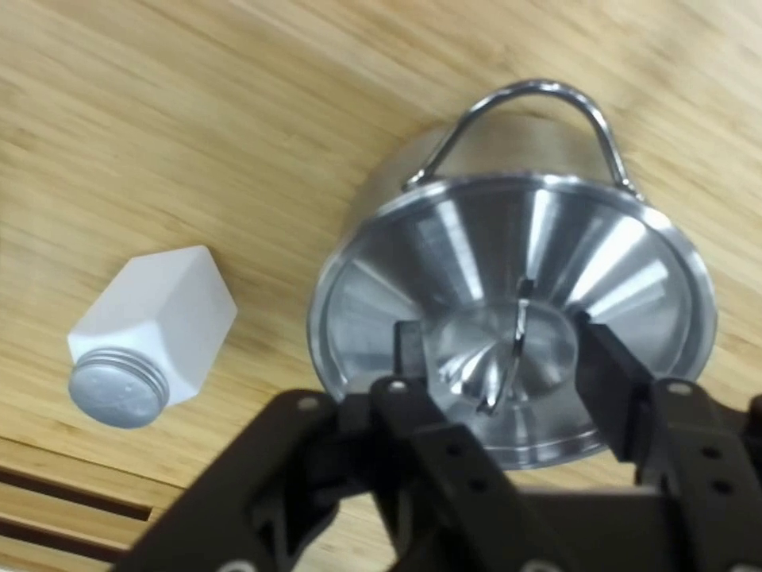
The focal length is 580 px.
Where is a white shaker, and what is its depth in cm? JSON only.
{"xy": [148, 334], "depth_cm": 19.2}
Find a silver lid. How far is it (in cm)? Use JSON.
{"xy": [117, 382], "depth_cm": 18.7}
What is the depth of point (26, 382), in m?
0.30
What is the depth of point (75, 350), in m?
0.20
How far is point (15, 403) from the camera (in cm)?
30.9
